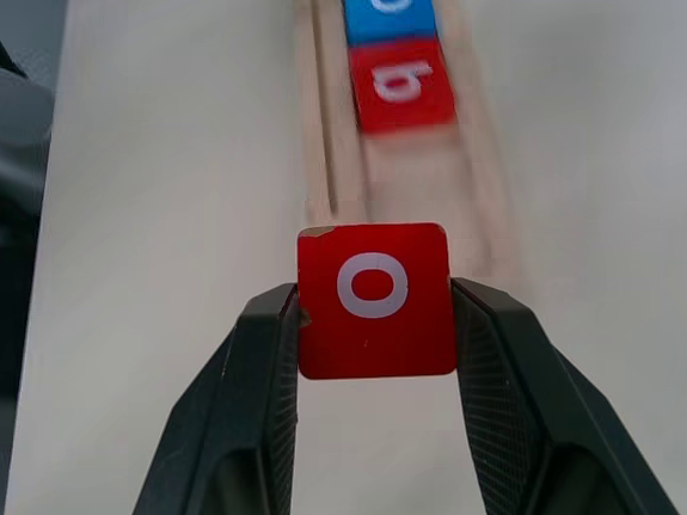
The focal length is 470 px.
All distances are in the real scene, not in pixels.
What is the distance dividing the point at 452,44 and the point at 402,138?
0.138 feet

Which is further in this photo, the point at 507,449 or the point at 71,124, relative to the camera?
the point at 71,124

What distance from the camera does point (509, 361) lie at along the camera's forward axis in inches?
2.59

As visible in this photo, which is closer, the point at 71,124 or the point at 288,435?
the point at 288,435

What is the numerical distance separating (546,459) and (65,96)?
21.5 cm

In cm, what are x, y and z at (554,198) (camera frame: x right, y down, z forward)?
(6.8, -1.9, 14.9)

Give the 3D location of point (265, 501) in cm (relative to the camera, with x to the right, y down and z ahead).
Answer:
(-1.0, 3.2, 6.1)

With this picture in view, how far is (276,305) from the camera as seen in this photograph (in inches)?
3.23

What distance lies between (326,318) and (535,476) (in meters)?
0.047

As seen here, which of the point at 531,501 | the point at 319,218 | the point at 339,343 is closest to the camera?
the point at 531,501

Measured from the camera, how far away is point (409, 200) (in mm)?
153

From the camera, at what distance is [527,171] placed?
153 millimetres

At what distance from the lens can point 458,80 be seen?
164 mm

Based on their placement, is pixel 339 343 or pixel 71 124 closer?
pixel 339 343

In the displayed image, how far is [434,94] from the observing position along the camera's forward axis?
153 mm

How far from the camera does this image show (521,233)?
146 mm

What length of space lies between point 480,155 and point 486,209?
20 mm

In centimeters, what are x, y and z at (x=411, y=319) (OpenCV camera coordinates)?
(1.4, 1.2, 9.4)

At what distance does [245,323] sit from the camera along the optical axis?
0.075 meters

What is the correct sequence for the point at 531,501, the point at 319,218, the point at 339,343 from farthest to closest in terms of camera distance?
1. the point at 319,218
2. the point at 339,343
3. the point at 531,501

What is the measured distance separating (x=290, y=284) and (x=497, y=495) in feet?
0.171

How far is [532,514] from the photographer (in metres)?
0.062

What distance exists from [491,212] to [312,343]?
8.3 centimetres
